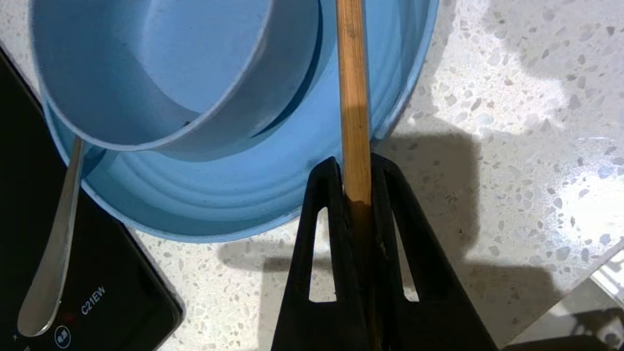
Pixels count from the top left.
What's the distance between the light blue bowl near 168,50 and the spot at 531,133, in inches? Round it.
7 in

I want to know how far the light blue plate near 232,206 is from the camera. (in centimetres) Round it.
19 cm

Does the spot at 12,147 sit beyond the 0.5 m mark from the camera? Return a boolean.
false

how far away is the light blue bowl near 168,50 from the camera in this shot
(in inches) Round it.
9 in

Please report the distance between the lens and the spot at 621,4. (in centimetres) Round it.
15 cm

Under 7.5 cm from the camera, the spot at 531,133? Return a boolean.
false

